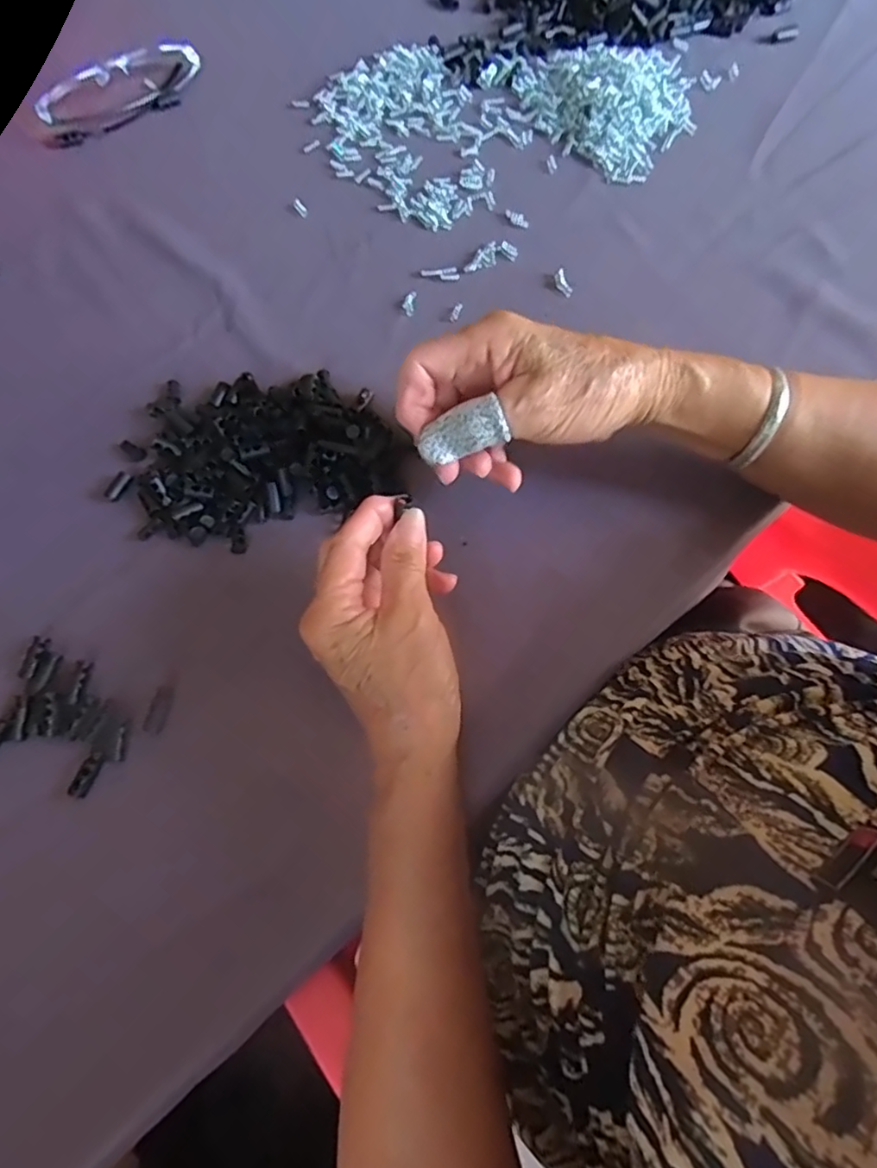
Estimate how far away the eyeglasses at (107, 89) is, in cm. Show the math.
Edges: (38, 121), (201, 56)
Physical size ≈ 13.9 cm
Size in the image = √((201 - 38)² + (121 - 56)²) = 175 px
Focal length ≈ 620 px
Depth = focal length · physical size / size in the image = 620 · 13.9 / 175 = 49.2 cm
